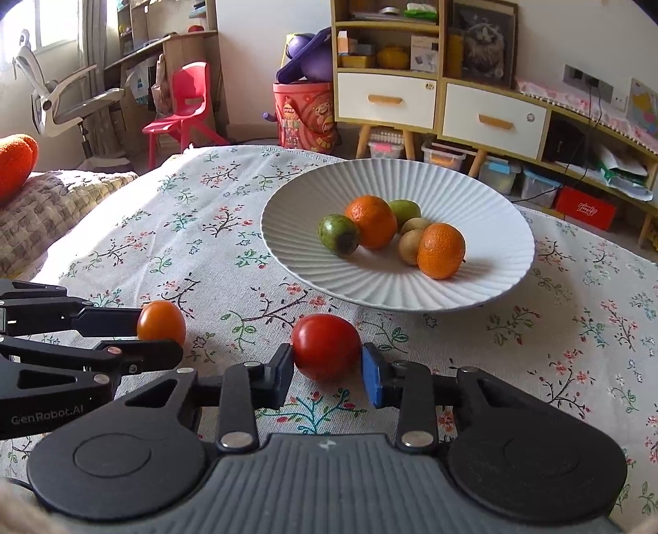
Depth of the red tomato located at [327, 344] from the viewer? 14.0cm
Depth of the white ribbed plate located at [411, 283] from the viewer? 19.2cm
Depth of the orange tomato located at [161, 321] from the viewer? 15.5cm
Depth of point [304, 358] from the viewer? 14.2cm
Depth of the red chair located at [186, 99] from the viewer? 121.3cm
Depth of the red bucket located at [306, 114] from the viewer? 107.7cm
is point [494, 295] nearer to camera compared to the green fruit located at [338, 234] yes
